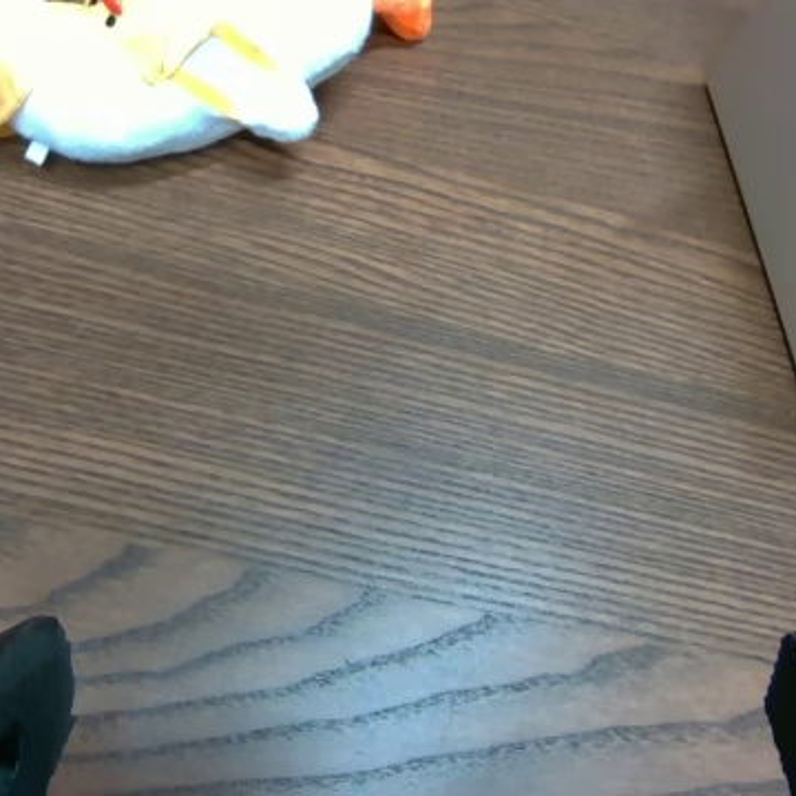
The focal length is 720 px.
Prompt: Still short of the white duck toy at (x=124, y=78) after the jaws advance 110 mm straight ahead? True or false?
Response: True.

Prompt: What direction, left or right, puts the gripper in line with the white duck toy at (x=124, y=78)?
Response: Horizontally, the white duck toy at (x=124, y=78) is offset from the gripper to the left.

